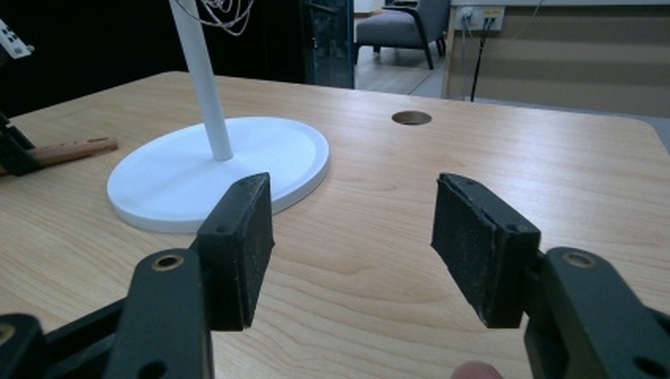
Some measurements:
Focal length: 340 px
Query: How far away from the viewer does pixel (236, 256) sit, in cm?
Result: The z-distance from the camera to pixel (236, 256) is 7.3 cm.
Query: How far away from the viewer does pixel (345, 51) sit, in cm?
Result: The z-distance from the camera to pixel (345, 51) is 202.7 cm.
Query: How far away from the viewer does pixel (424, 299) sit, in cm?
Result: The z-distance from the camera to pixel (424, 299) is 19.9 cm.
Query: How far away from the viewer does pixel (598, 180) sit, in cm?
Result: The z-distance from the camera to pixel (598, 180) is 29.3 cm.
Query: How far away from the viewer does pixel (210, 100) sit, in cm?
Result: The z-distance from the camera to pixel (210, 100) is 30.4 cm.
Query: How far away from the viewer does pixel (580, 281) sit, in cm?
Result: The z-distance from the camera to pixel (580, 281) is 6.2 cm.
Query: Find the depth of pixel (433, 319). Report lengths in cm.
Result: The estimated depth of pixel (433, 319) from the camera is 18.6 cm.
